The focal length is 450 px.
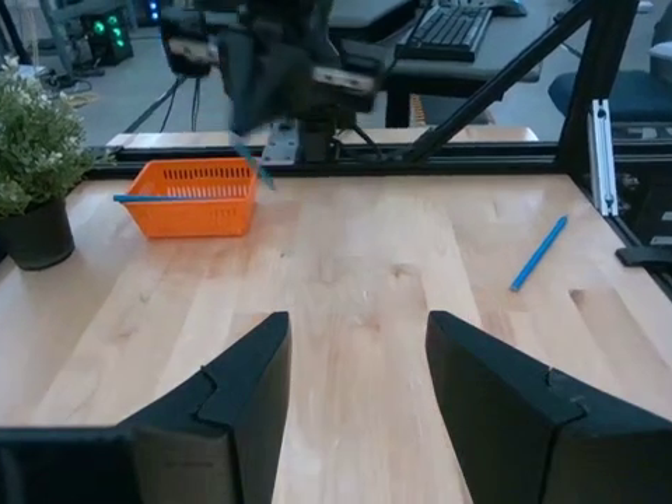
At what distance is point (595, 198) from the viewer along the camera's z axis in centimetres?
58.7

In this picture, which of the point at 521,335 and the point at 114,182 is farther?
the point at 114,182

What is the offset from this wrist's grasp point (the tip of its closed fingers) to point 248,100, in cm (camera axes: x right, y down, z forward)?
(-7.2, -13.3, 22.5)

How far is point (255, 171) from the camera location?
0.57m

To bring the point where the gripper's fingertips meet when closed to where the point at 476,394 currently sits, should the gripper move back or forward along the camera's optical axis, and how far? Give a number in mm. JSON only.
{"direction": "back", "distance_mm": 29}

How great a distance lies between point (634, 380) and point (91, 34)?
5.26 meters

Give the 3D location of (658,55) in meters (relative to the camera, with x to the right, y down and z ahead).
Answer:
(0.978, -0.597, 1.400)

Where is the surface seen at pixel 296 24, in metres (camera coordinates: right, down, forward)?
(-0.032, -0.177, 0.353)

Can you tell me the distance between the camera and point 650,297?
448mm

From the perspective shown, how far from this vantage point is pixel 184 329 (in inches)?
16.83

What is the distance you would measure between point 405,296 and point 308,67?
0.23 meters

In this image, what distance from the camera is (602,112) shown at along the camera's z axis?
23.25 inches

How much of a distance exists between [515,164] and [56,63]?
4557mm

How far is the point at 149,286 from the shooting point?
0.48m

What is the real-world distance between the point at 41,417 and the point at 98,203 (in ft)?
1.17

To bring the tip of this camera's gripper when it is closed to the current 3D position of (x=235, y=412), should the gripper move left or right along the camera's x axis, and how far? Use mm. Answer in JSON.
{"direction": "left", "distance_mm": 20}

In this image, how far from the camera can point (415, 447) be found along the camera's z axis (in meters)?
0.33

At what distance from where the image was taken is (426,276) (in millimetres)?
483

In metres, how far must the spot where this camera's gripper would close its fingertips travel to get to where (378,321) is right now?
0.33

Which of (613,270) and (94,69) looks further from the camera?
(94,69)

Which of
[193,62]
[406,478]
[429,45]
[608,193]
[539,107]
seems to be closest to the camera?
[406,478]

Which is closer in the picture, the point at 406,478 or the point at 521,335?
the point at 406,478

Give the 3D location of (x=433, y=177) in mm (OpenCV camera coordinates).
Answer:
(140, -108, 661)

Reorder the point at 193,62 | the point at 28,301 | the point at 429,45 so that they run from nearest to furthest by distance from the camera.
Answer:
the point at 193,62, the point at 28,301, the point at 429,45

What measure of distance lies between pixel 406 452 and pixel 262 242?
0.30 metres

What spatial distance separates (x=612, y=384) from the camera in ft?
1.20

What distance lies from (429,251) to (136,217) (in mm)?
342
